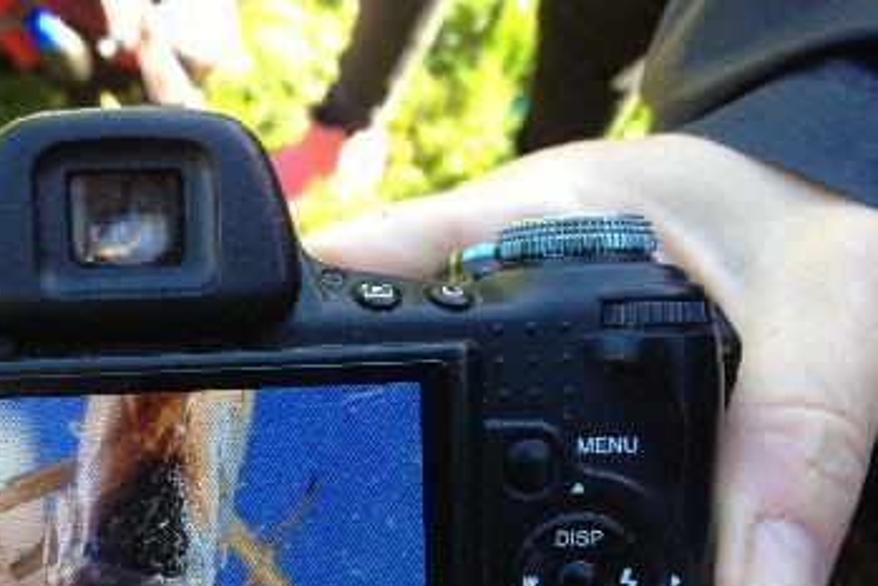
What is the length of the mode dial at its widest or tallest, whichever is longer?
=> 1.8 centimetres.
